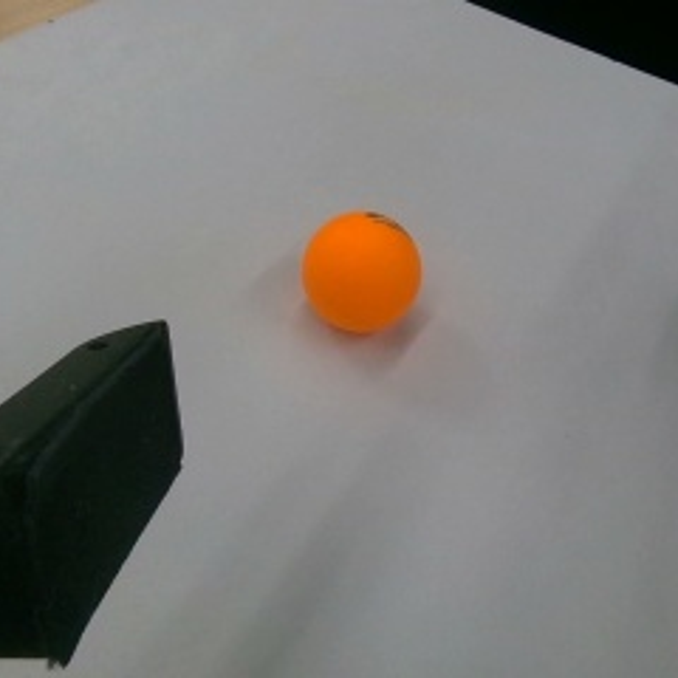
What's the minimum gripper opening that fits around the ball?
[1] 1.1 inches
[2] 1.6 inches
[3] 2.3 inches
[2] 1.6 inches
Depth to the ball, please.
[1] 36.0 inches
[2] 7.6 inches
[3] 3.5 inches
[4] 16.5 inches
[2] 7.6 inches
